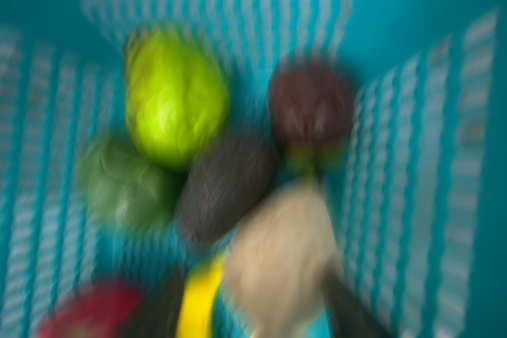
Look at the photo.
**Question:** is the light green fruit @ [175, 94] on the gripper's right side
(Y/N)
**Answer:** N

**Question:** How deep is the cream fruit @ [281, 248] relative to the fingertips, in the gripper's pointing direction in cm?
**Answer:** The cream fruit @ [281, 248] is 1.0 centimeters ahead.

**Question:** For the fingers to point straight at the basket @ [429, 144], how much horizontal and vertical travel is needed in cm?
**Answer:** Correction is 7.1 centimeters to the right and 6.0 centimeters up.

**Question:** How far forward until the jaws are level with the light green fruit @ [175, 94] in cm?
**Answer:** About 5.5 centimeters.

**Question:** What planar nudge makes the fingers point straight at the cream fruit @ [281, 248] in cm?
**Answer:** 1.5 centimeters to the right and 0.6 centimeters up, then it's aligned.

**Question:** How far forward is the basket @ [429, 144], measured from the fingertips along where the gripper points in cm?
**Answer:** About 1.0 centimeters along the axis.

